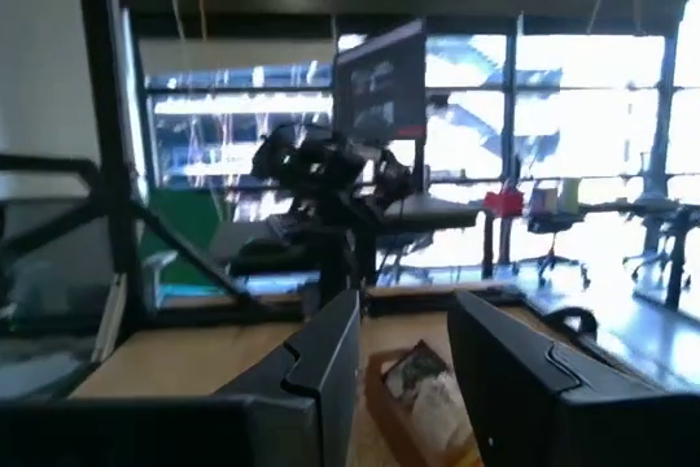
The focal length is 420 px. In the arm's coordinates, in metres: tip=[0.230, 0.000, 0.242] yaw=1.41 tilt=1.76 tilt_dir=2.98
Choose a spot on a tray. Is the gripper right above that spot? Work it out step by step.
Tray: pixel (416, 376)
Going straight down, the gripper lands: below the image
Error right in the image ~ 0.030 m
Error up in the image ~ 0.319 m
Image right, in the arm's axes = (cos(yaw), sin(yaw)) = (cos(1.41), sin(1.41)) = (0.160, 0.987)
Image up, in the arm's axes = (-sin(yaw), cos(yaw)) = (-0.987, 0.160)
Move = error right * image right + error up * image up = 0.030 * (0.160, 0.987) + 0.319 * (-0.987, 0.160) = (-0.310, 0.081) m
Goal = tip + move = (0.230, 0.000) + (-0.310, 0.081) = (-0.080, 0.081) m
Length of the move = sqrt((-0.310)**2 + 0.081**2) = 0.320 m
Lined up (within 0.02 m)? 0.320 >= 0.02, so no
